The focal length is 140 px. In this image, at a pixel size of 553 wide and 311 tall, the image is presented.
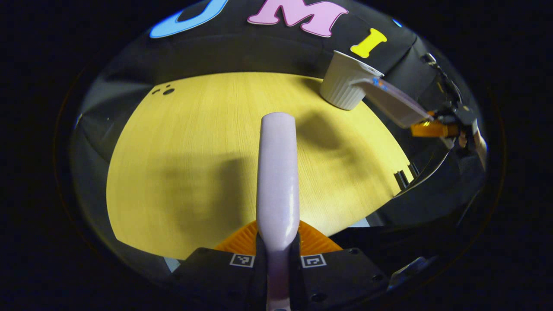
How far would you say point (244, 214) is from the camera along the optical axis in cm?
21.9

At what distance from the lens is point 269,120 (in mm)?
142

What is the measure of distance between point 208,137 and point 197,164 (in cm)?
8.2

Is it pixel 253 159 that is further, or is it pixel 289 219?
pixel 253 159

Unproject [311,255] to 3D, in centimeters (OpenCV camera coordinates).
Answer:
(2.3, 7.3, 6.7)

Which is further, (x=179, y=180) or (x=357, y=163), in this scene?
(x=357, y=163)

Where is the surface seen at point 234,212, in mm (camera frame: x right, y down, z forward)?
(-73, 107, 218)

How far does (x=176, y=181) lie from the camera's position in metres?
0.222

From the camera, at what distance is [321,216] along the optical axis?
0.238 meters

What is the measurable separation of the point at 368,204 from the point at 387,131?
44.2 cm

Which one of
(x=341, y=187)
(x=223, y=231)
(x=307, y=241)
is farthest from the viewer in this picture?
(x=341, y=187)

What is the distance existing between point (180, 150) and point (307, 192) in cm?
29.8

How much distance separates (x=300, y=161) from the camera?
0.298m

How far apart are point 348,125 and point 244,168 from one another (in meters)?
0.376

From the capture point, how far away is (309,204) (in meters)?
0.248

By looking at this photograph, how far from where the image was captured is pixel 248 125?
33.2cm

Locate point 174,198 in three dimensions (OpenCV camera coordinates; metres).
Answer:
(-0.196, 0.087, 0.204)

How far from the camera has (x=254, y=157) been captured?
28.4 centimetres

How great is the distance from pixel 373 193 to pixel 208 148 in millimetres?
423

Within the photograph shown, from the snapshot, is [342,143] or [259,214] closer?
[259,214]

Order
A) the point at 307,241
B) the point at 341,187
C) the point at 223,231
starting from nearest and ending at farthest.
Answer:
1. the point at 307,241
2. the point at 223,231
3. the point at 341,187

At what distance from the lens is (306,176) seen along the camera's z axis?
0.281 m

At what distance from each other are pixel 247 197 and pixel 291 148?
6.07 inches
